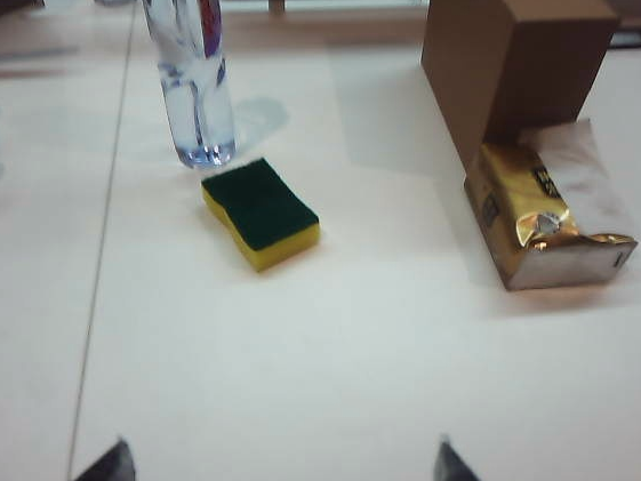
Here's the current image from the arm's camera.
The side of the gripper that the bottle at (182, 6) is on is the left.
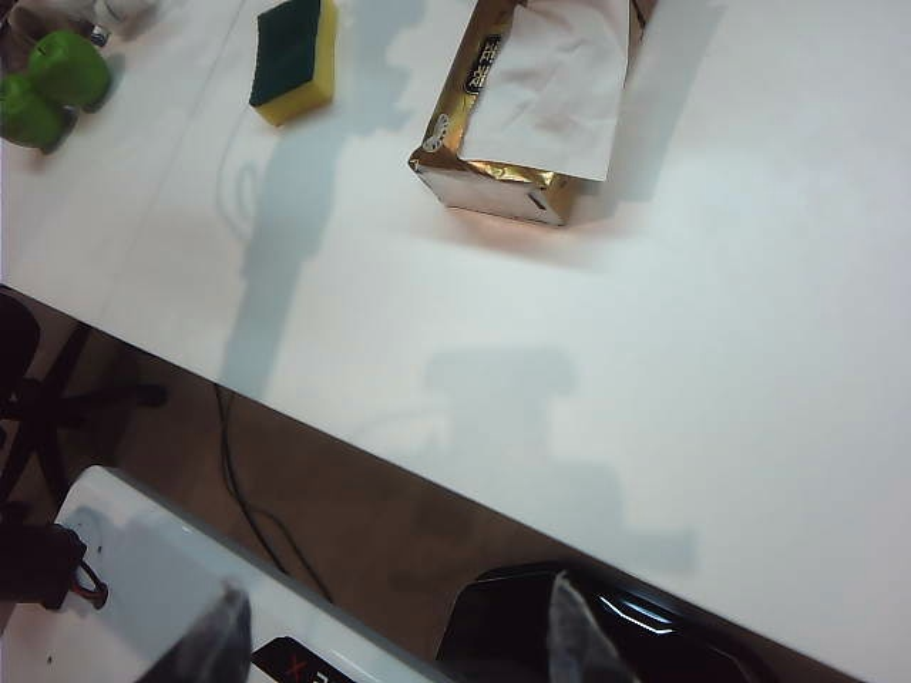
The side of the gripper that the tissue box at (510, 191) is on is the right.
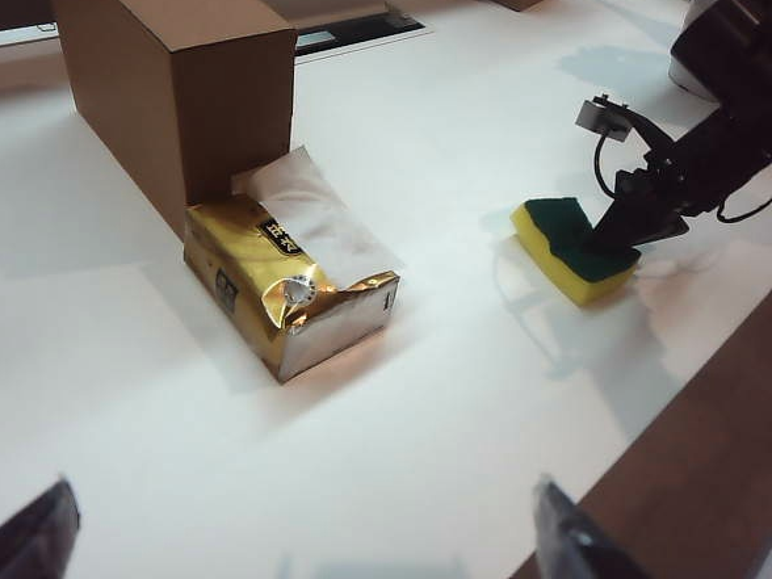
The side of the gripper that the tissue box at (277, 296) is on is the left.
